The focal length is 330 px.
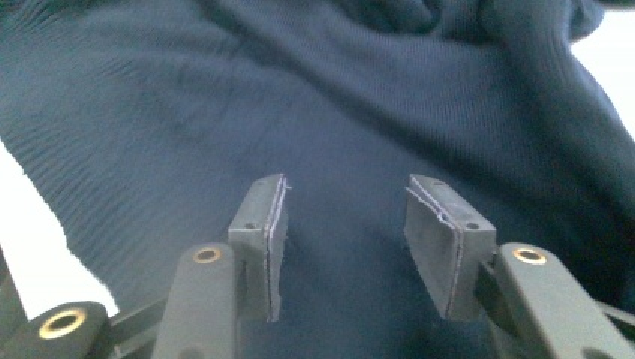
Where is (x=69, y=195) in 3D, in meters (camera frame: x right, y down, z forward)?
(-0.106, 0.007, 0.139)

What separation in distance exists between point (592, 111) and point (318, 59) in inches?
4.91

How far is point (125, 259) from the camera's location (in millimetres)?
122

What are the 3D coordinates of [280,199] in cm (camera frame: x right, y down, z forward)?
(-1.0, 0.6, 9.0)

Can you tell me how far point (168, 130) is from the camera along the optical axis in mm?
163

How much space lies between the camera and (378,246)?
0.428ft

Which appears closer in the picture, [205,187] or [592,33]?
[205,187]

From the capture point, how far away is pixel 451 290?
0.075 m

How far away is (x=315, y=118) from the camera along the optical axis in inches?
6.70

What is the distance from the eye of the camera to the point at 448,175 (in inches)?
6.12

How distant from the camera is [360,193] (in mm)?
146

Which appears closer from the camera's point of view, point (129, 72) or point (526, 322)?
point (526, 322)

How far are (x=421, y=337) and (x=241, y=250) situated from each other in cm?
7.6

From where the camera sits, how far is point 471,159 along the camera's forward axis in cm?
15.0

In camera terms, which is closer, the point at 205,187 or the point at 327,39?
the point at 205,187

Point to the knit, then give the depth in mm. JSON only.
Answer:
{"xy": [225, 96], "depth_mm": 172}

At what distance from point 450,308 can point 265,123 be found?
0.123 m

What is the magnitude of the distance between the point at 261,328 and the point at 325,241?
0.131ft
